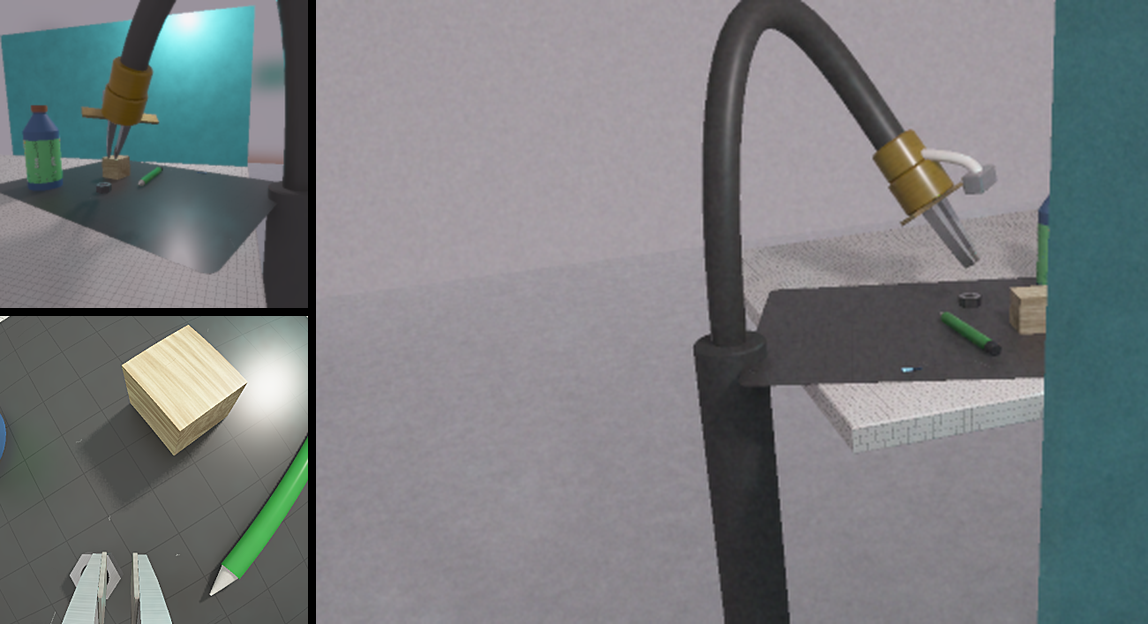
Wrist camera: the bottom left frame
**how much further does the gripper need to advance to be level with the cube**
Looks like 2.2 inches.

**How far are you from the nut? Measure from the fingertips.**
Estimated at 2.1 inches.

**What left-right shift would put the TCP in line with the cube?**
1.1 inches to the right, more or less.

